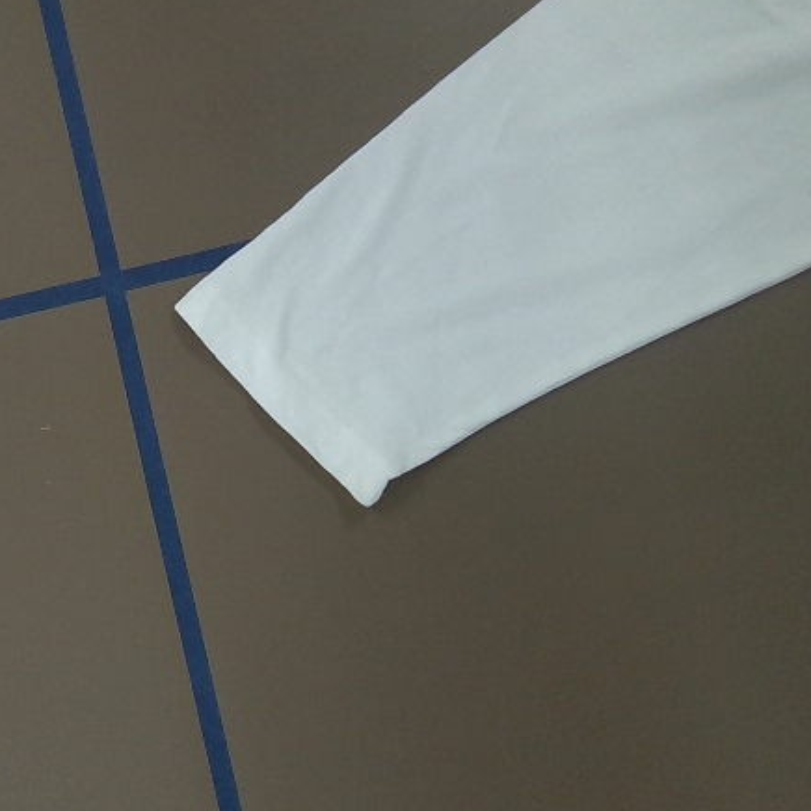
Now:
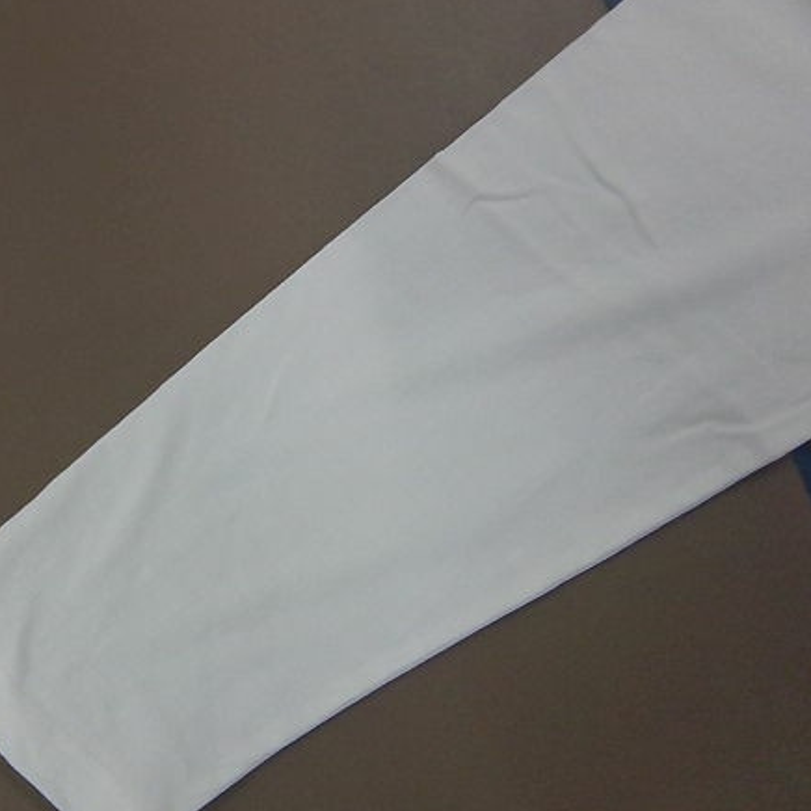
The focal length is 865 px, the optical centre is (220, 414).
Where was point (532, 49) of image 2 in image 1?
out of view
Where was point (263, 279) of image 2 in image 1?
[498, 18]
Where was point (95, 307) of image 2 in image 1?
[346, 41]
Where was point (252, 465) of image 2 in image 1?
[481, 184]
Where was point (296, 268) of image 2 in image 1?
[529, 8]
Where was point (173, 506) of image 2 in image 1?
[411, 218]
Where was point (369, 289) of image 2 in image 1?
[595, 28]
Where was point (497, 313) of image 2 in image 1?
[713, 53]
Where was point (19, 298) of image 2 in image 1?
[279, 32]
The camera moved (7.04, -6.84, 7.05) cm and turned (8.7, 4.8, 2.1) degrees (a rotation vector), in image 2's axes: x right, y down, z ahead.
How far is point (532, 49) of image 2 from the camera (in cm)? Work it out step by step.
Same point in image 1: out of view, so can't triangulate
Depth ≈ 39.3 cm
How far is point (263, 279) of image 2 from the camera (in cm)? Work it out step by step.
Same point in image 1: (498, 18)
Lens distortion: small
Without the rotation = (498, 18) rotated by (-8.7, -4.8, -2.1) degrees = (396, 167)
Disparity in x = 396 − 263 = 133 px
Pixels from centre = 396 − 220 = 176 px
Depth = (focal length × move right − pixels from centre × move ahead) ÷ disparity = (865 × 7.04 − 176 × 7.05) ÷ 133 = (6089.6 − 1240.8) ÷ 133 = 4848.8 ÷ 133 = 36.5 cm
